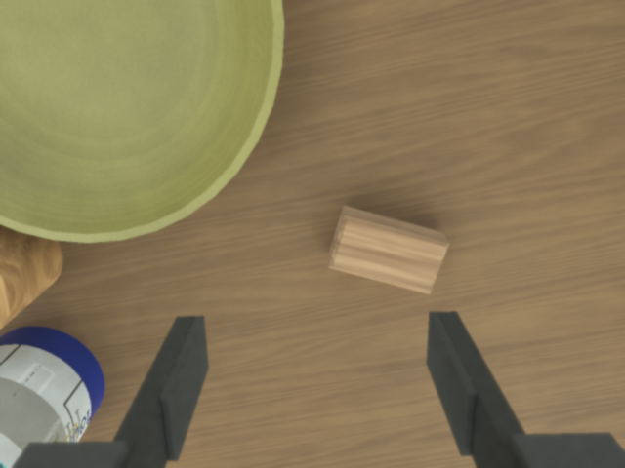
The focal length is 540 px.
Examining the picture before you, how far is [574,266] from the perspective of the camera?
210 millimetres

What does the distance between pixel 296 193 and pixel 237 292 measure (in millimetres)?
48

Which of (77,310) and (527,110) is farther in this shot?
(77,310)

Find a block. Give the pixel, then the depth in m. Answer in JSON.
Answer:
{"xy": [387, 250], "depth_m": 0.194}

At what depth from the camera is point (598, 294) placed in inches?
8.40

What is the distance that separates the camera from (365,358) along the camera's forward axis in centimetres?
22.6

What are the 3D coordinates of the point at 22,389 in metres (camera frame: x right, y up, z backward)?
(-0.102, -0.055, -0.191)

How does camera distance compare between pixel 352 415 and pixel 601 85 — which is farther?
pixel 352 415

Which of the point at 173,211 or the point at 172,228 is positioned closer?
the point at 173,211

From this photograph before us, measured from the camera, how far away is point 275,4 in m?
0.155

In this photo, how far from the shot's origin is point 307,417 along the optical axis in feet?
0.777

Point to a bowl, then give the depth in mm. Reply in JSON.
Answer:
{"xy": [129, 109], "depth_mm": 190}

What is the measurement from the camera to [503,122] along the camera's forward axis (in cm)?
19.2

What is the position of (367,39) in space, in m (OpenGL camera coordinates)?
(0.019, 0.066, -0.184)

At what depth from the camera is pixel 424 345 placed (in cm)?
22.3

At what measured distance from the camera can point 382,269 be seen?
0.646 feet

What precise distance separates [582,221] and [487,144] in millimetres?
48

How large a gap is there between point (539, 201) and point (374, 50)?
0.271ft
